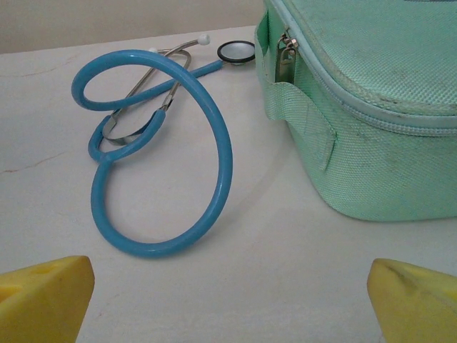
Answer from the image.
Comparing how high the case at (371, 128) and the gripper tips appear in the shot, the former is higher.
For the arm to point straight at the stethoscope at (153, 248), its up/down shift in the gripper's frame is 1.8 inches down.
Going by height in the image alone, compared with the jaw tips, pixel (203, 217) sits higher.
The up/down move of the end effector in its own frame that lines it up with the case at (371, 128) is 1.2 inches up.
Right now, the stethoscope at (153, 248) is 3.6 inches from the gripper tips.
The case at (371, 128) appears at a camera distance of 5.1 inches.
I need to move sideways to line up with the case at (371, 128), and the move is 2.6 inches right.
